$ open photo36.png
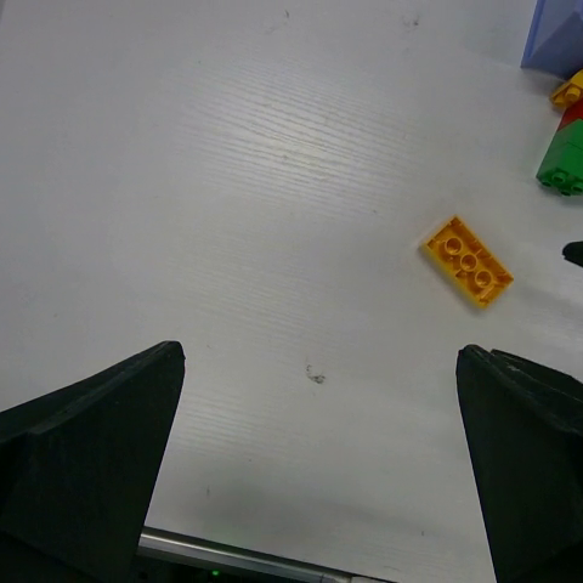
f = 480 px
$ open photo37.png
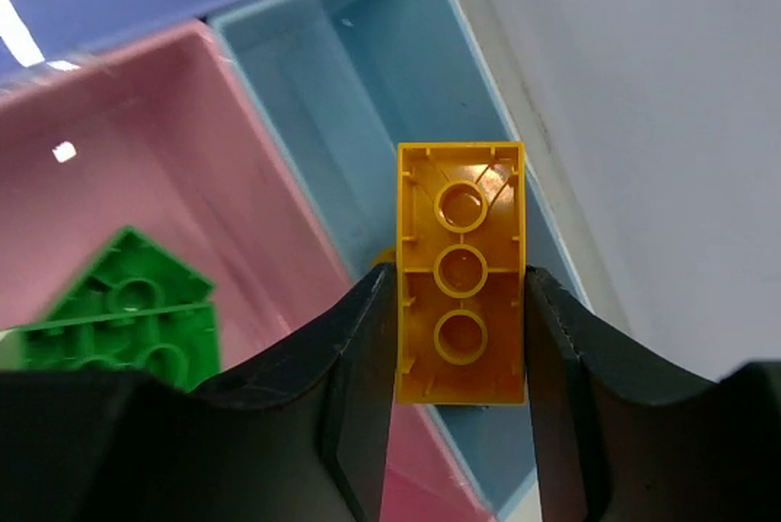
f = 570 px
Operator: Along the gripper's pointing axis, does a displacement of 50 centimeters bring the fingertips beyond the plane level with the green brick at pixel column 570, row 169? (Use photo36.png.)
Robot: Yes
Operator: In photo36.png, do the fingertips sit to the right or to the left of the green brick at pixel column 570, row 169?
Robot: left
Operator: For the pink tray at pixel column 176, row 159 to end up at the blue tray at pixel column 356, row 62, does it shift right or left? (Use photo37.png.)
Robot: right
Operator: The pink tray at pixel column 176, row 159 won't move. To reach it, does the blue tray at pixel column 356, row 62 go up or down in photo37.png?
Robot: down
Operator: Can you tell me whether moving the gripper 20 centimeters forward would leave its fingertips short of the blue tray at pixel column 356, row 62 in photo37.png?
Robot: No
